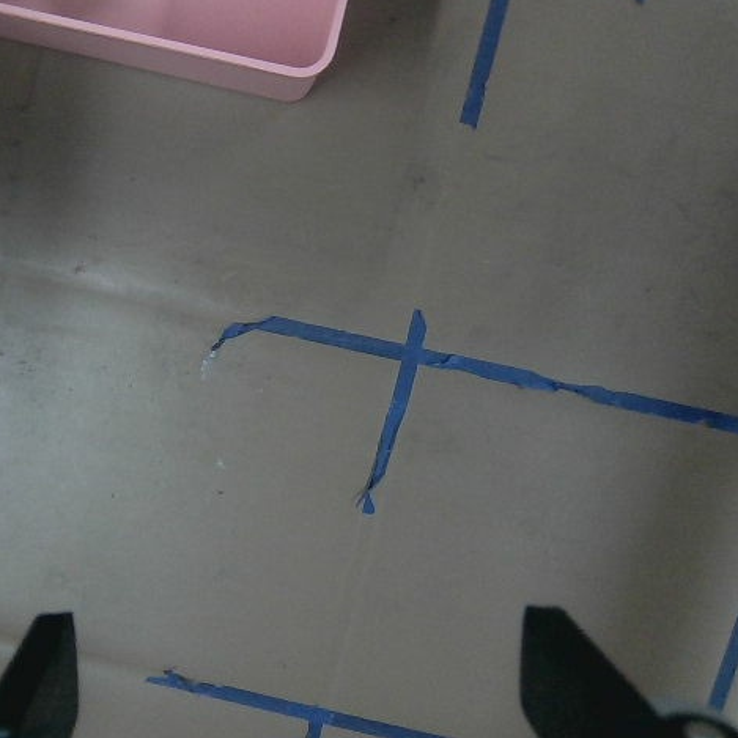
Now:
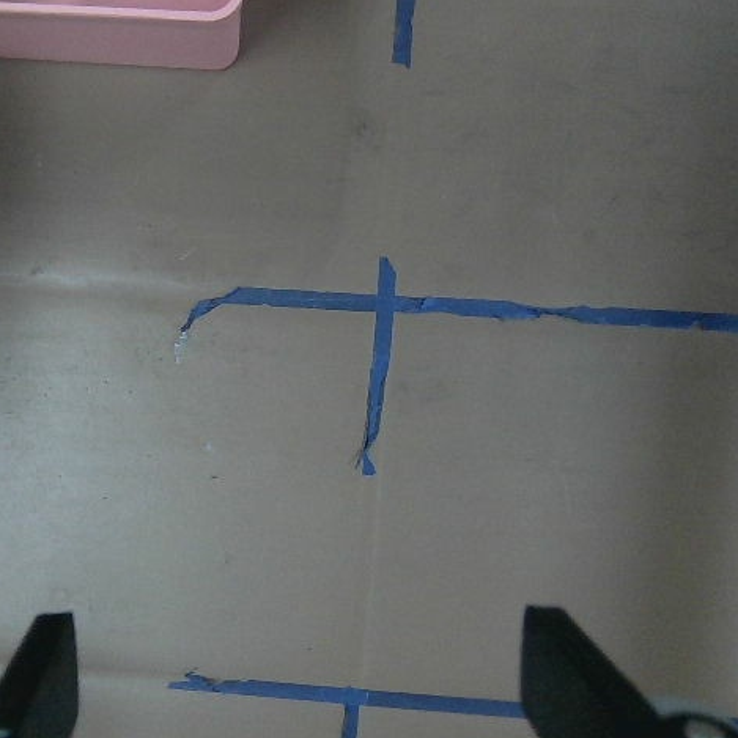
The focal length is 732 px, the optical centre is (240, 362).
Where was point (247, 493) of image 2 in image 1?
[250, 512]
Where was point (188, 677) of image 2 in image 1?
[166, 674]
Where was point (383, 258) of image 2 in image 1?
[416, 311]
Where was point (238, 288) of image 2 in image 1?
[272, 317]
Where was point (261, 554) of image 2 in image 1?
[254, 571]
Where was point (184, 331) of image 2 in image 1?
[214, 350]
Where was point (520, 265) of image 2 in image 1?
[547, 338]
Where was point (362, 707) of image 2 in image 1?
[325, 725]
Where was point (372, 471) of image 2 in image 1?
[371, 510]
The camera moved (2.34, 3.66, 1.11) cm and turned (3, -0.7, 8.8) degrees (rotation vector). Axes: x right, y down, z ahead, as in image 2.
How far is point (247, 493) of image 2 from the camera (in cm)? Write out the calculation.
Same point in image 1: (250, 512)
Lens distortion: small
Corrected for the turn = (250, 512) rotated by (-3, 0.7, -8.8) degrees = (285, 548)
Disparity in y = 548 − 493 = 55 px
Pixels from centre = 548 − 362 = 186 px
Depth = (focal length × move down − pixels from centre × move ahead) ÷ disparity = (732 × 3.66 − 186 × 1.11) ÷ 55 = (2679.12 − 206.46) ÷ 55 = 2472.66 ÷ 55 = 45.0 cm
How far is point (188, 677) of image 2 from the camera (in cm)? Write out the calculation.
Same point in image 1: (166, 674)
Lens distortion: small
Corrected for the turn = (166, 674) rotated by (-3, 0.7, -8.8) degrees = (226, 727)
Disparity in y = 727 − 677 = 50 px
Pixels from centre = 727 − 362 = 365 px
Depth = (focal length × move down − pixels from centre × move ahead) ÷ disparity = (732 × 3.66 − 365 × 1.11) ÷ 50 = (2679.12 − 405.15) ÷ 50 = 2273.97 ÷ 50 = 45.5 cm
